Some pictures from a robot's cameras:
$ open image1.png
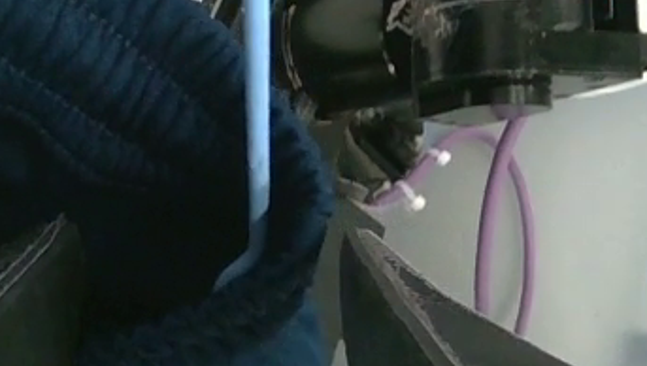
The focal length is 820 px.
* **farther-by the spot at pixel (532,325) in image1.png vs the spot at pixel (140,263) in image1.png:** 38.9 centimeters
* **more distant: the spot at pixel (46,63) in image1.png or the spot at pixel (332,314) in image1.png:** the spot at pixel (332,314) in image1.png
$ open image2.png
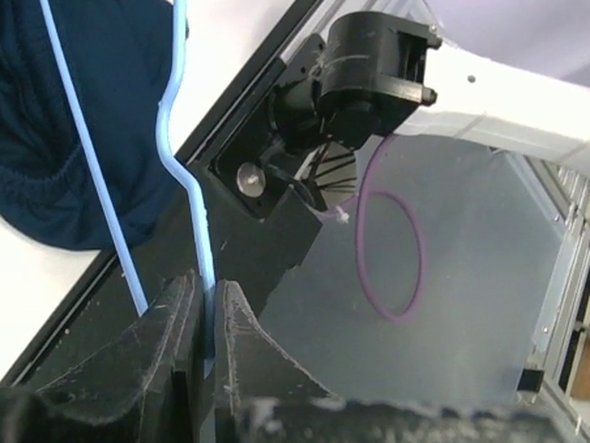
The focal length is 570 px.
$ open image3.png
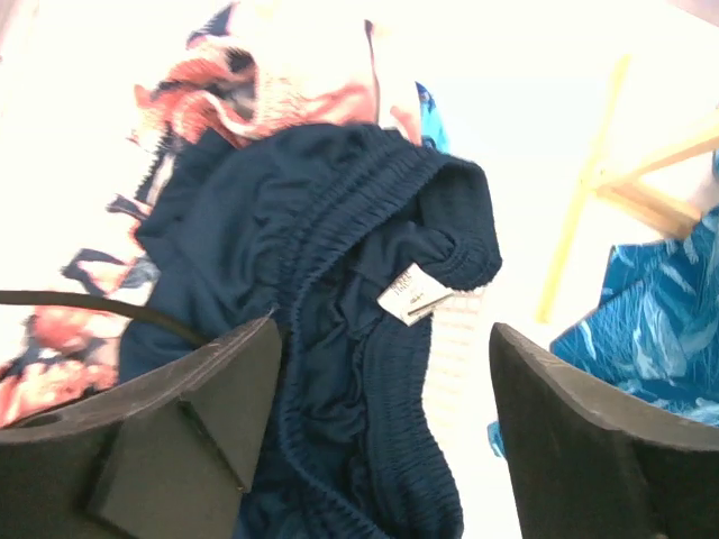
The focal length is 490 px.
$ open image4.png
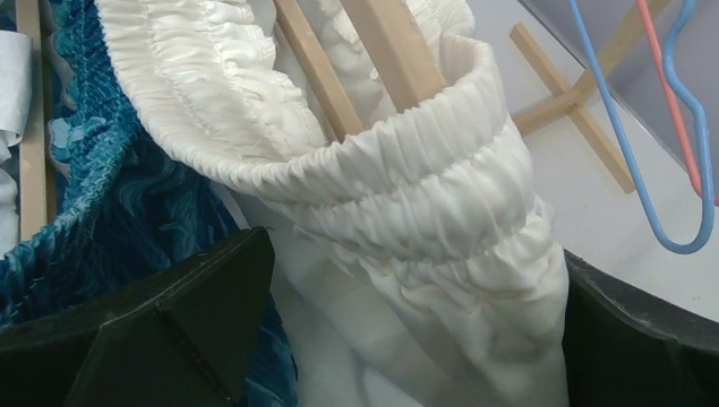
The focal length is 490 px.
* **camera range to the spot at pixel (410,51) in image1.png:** 33.1 centimeters
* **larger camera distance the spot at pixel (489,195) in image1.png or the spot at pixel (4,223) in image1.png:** the spot at pixel (489,195) in image1.png
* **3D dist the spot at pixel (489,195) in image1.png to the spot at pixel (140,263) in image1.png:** 36.5 centimeters
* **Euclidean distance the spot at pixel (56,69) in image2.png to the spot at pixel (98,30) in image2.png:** 3.9 centimeters
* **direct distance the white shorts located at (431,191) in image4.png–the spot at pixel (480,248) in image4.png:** 1.4 centimeters
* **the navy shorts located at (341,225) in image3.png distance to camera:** 25.6 centimeters
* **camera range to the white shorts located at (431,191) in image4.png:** 8.1 centimeters
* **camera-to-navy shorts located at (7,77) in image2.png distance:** 35.7 centimeters
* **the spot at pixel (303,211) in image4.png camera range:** 9.5 centimeters
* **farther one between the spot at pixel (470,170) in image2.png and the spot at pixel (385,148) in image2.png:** the spot at pixel (470,170) in image2.png
